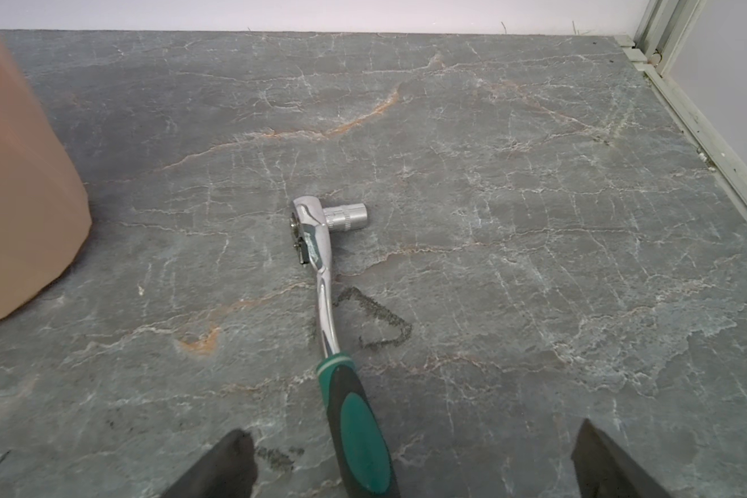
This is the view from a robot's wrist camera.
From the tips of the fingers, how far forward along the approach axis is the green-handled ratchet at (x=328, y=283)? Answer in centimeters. ~8.9 cm.
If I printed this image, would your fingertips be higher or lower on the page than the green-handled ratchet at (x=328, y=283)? Lower.
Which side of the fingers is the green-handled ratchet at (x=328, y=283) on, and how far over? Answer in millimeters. Left: 38 mm.
